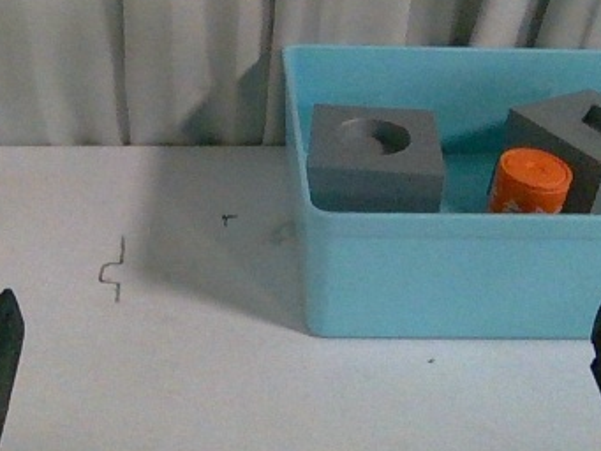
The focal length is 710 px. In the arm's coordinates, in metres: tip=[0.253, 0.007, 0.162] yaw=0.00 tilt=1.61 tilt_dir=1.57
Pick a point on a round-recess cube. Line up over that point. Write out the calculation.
Round-recess cube: at (374, 162)
Spot straight below the gripper: below the picture
Offset right in the picture ~ 0.090 m
Offset up in the picture ~ 0.314 m
Picture right, in the arm's axes = (cos(yaw), sin(yaw)) = (cos(0.00), sin(0.00)) = (1.000, 0.000)
Picture up, in the arm's axes = (-sin(yaw), cos(yaw)) = (0.000, 1.000)
Move = offset right * picture right + offset up * picture up = 0.090 * (1.000, 0.000) + 0.314 * (0.000, 1.000) = (0.090, 0.314) m
Goal = tip + move = (0.253, 0.007) + (0.090, 0.314) = (0.343, 0.321) m
Length of the move = sqrt(0.090**2 + 0.314**2) = 0.327 m
Lined up before the move (within 0.02 m)? 0.327 >= 0.02, so no
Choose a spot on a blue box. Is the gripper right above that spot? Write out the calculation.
Blue box: at (511, 275)
Spot straight below the gripper: below the picture
Offset right in the picture ~ 0.163 m
Offset up in the picture ~ 0.247 m
Picture right, in the arm's axes = (cos(yaw), sin(yaw)) = (cos(0.00), sin(0.00)) = (1.000, 0.000)
Picture up, in the arm's axes = (-sin(yaw), cos(yaw)) = (0.000, 1.000)
Move = offset right * picture right + offset up * picture up = 0.163 * (1.000, 0.000) + 0.247 * (0.000, 1.000) = (0.163, 0.247) m
Goal = tip + move = (0.253, 0.007) + (0.163, 0.247) = (0.416, 0.254) m
Length of the move = sqrt(0.163**2 + 0.247**2) = 0.296 m
Lined up (within 0.02 m)? 0.296 >= 0.02, so no
